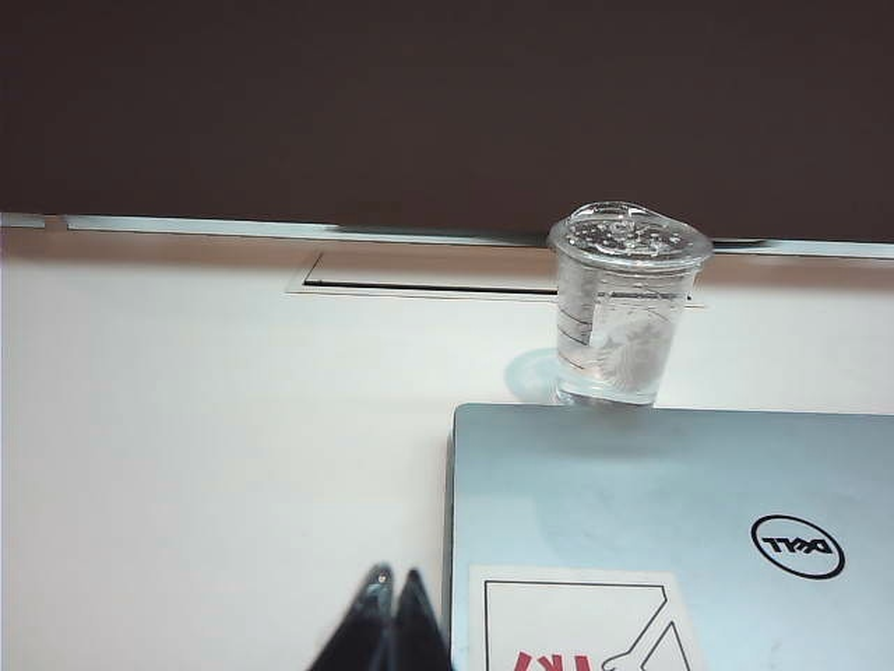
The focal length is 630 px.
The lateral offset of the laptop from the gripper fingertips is 16.2 centimetres to the right.
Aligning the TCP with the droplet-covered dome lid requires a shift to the right.
